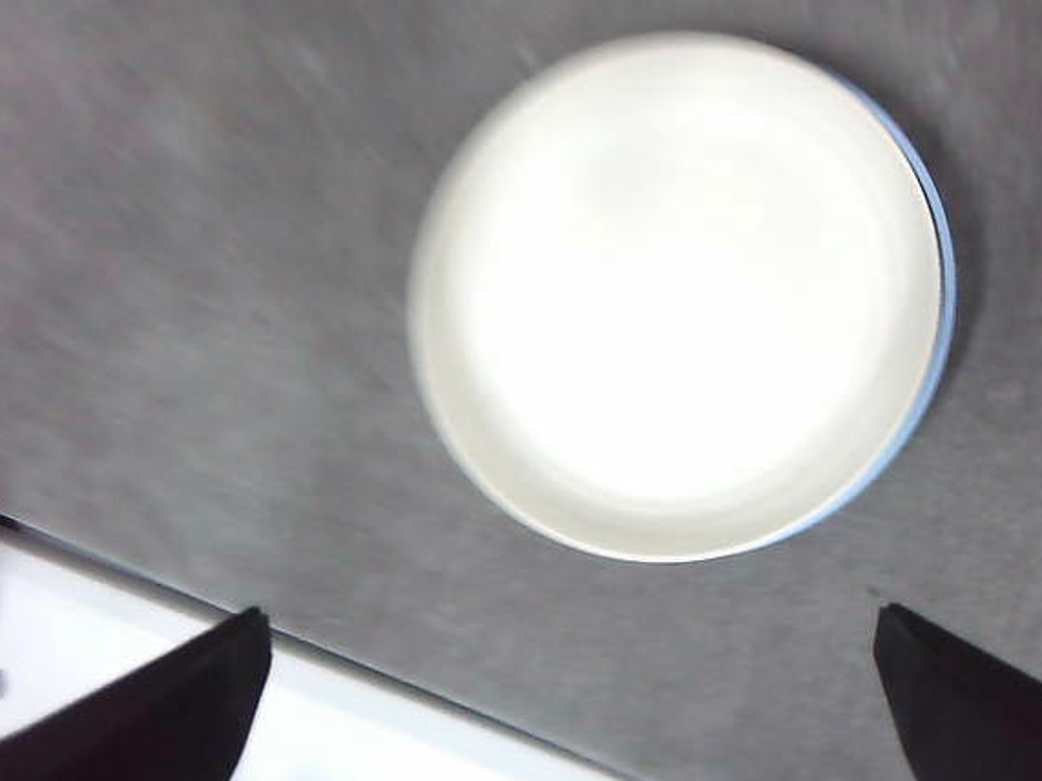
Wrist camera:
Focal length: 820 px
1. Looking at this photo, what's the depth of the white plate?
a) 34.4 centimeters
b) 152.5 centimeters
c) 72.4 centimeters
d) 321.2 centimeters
a
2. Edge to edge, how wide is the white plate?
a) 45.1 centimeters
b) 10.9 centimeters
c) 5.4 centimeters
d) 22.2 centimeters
d
